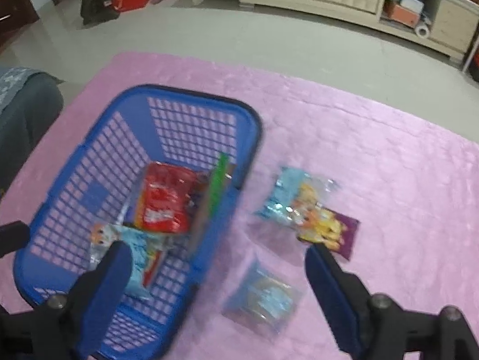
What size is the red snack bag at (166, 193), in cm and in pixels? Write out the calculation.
Real span ≈ 8.0 cm
Opposite edges: (160, 232), (172, 165)
Span in the image = √((172 - 160)² + (232 - 165)²) = 68 px
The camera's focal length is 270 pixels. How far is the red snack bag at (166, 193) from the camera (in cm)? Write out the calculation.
Depth = focal length · real span / span in the image = 270 · 8.0 / 68 = 31.8 cm
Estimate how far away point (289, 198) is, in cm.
29.9
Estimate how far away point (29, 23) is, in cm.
202.0
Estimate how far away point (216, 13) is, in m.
1.42
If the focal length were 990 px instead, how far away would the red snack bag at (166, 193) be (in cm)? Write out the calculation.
Depth = focal length · real span / span in the image = 990 · 8.0 / 68 = 116.5 cm
